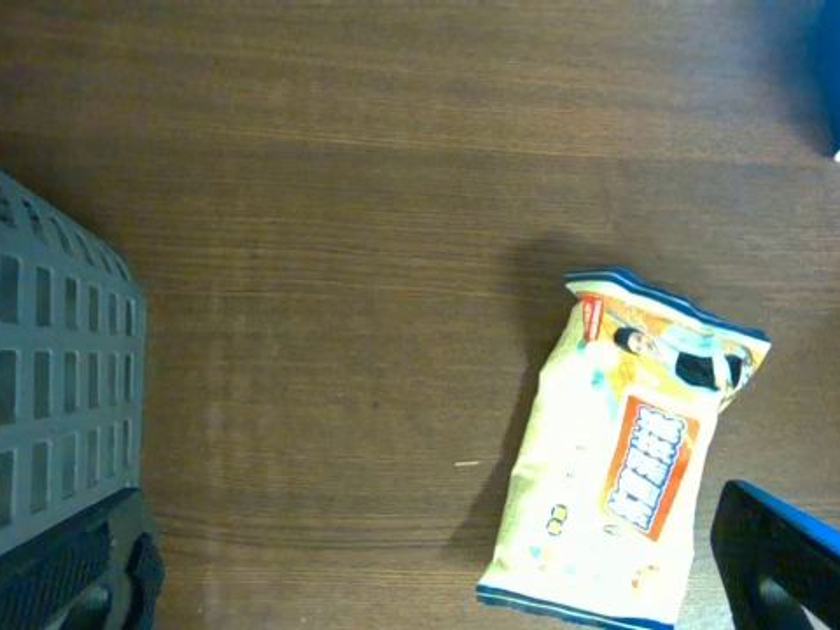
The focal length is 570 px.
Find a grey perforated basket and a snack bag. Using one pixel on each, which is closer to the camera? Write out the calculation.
Grey perforated basket: pixel (9, 298), depth ≈ 20.2 cm
Snack bag: pixel (651, 364), depth ≈ 33.8 cm
Comparison: 20.2 < 33.8
Closer to the camera: grey perforated basket
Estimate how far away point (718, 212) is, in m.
0.401
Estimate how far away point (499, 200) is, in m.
0.393
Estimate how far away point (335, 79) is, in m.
0.395
